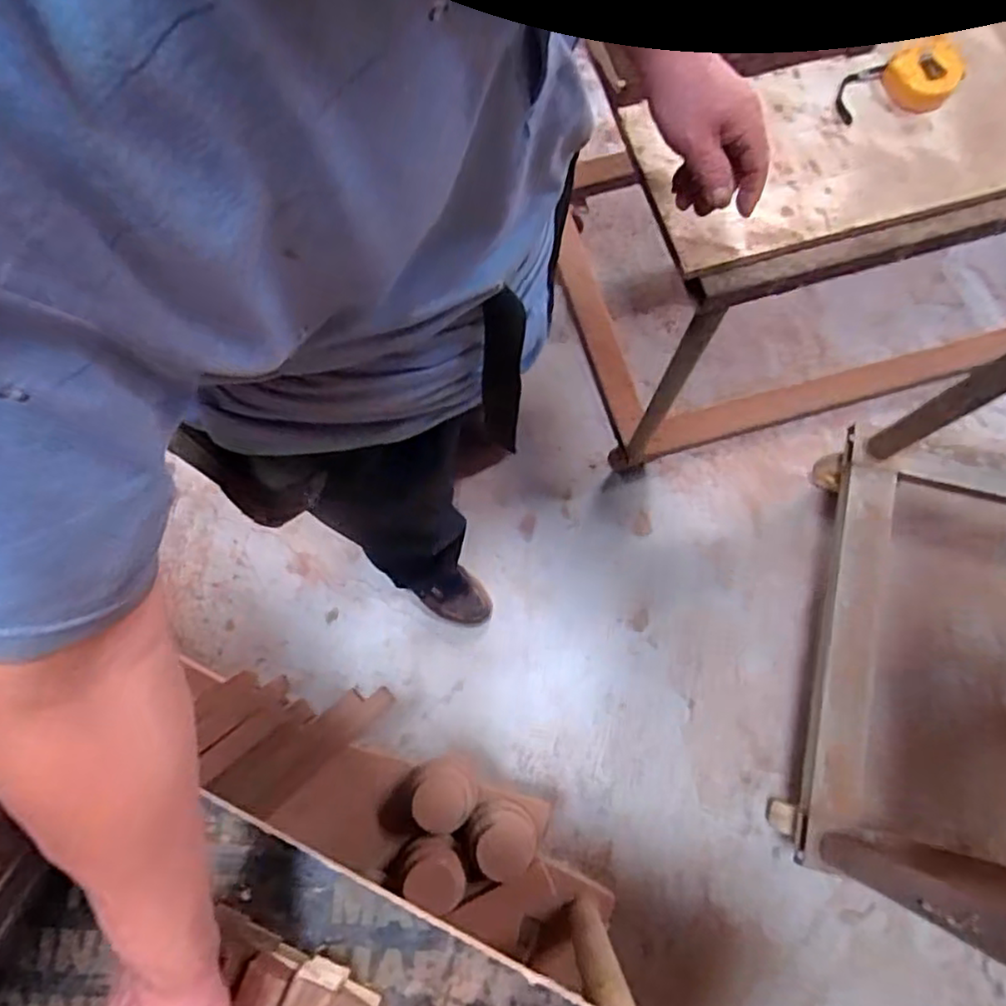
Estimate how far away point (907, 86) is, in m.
0.684
